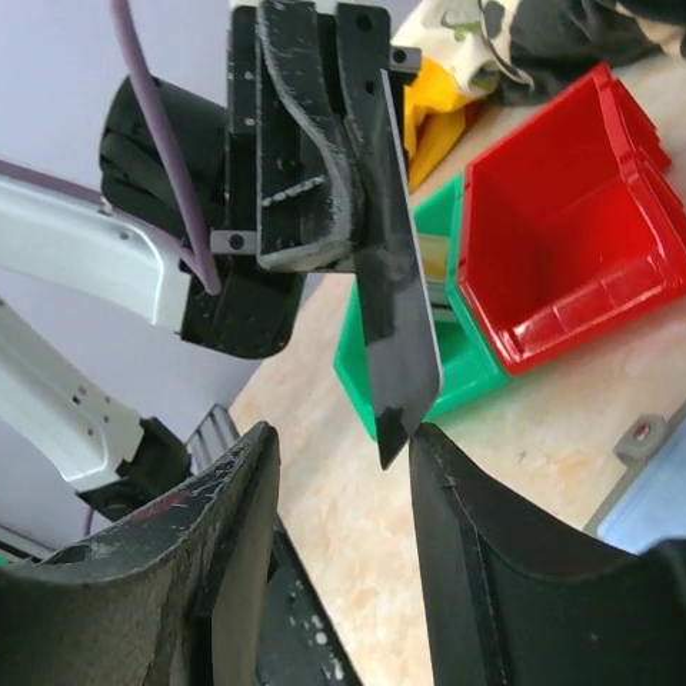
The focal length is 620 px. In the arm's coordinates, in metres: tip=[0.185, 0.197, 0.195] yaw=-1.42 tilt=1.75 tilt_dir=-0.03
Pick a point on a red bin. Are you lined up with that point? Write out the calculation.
Red bin: pixel (579, 242)
Where the gripper would land, going straight down: right of the image
Gap right in the image: about 0.046 m (as if seen from straight overhead; perspective puts the point's pixel left of the landing spot)
Gap up in the image: about 0.297 m
Image right, in the arm's axes = (cos(yaw), sin(yaw)) = (cos(-1.42), sin(-1.42)) = (0.150, -0.989)
Image up, in the arm's axes = (-sin(yaw), cos(yaw)) = (0.989, 0.150)
Move = gap right * image right + gap up * image up = 0.046 * (0.150, -0.989) + 0.297 * (0.989, 0.150) = (0.301, -0.001) m
Goal = tip + move = (0.185, 0.197) + (0.301, -0.001) = (0.486, 0.196) m
Length of the move = sqrt(0.301^2 + (-0.001)^2) = 0.301 m
Lined up (within 0.02 m)? 0.301 >= 0.02, so no
